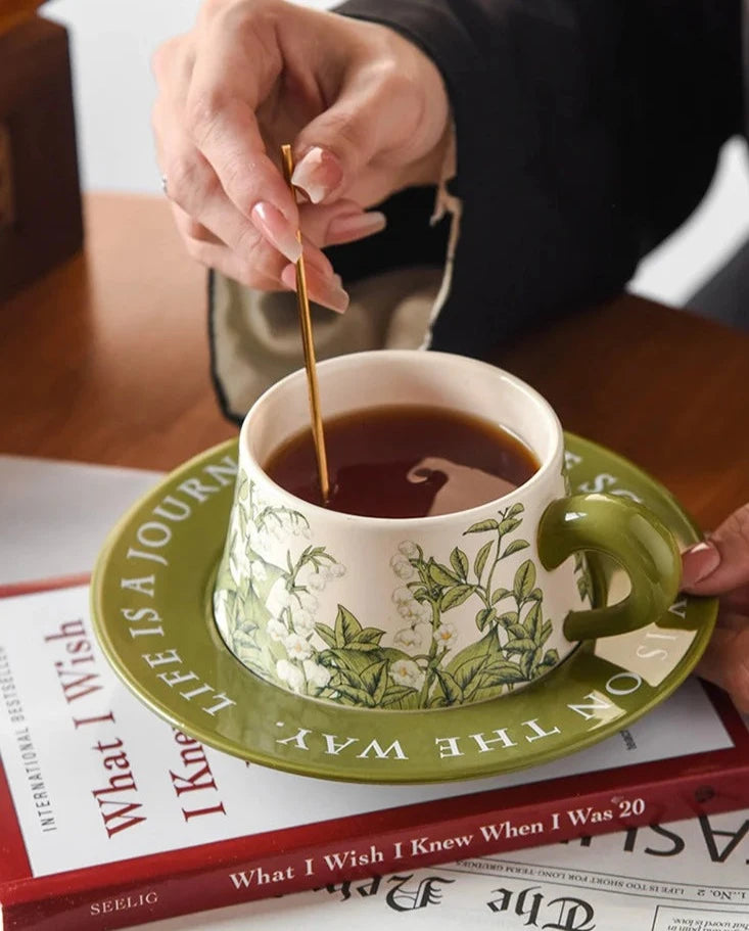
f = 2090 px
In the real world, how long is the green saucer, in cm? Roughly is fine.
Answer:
15 cm
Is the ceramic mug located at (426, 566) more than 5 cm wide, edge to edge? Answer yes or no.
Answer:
yes
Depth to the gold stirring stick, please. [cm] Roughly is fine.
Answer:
53 cm
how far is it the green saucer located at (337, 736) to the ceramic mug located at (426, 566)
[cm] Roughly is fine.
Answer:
5 cm
